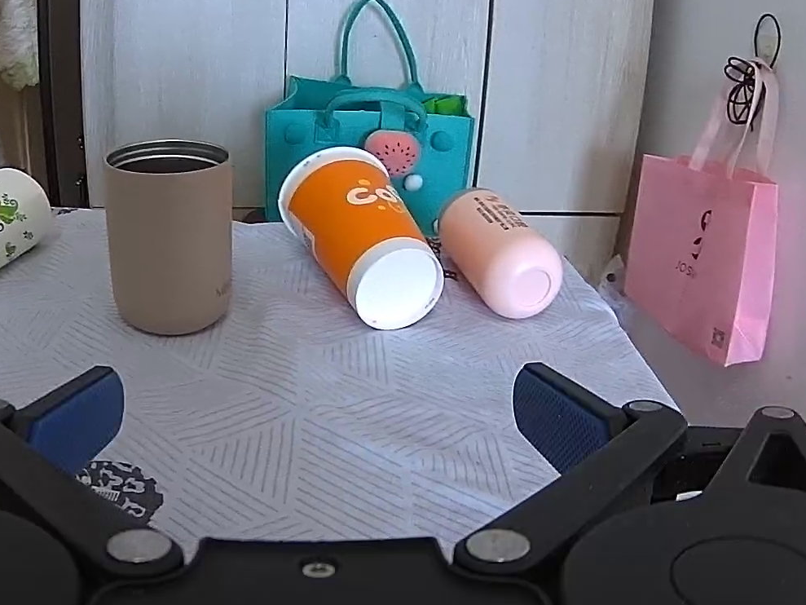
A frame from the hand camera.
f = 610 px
To get to the orange cup near <362, 236>, must the tan cup near <171, 236> move right or left in the picture?
[A] right [B] left
[A]
Consider the tan cup near <171, 236>. Is the pink paper bag near <704, 261> to its right or its left in the image?
[A] right [B] left
[A]
Is the pink cup near <504, 252> too wide to fit in the gripper, which opens to 2.5 cm?
[A] No [B] Yes
[B]
where is the pink cup near <504, 252> relative to the orange cup near <362, 236> in camera left/right, up/down, forward/back terms?
[A] right: 9.3 cm / down: 1.0 cm / forward: 0.5 cm [B] left: 9.3 cm / down: 1.0 cm / forward: 0.5 cm
[A]
To get the pink paper bag near <704, 261> over to the tan cup near <171, 236>, would it have to move closer to the camera or farther from the camera?
[A] farther [B] closer
[B]
Is the tan cup near <171, 236> less than 10 cm in width?
[A] No [B] Yes
[B]
Is the orange cup near <362, 236> too wide to go between the gripper's fingers at their full opening of 3 cm?
[A] No [B] Yes
[B]
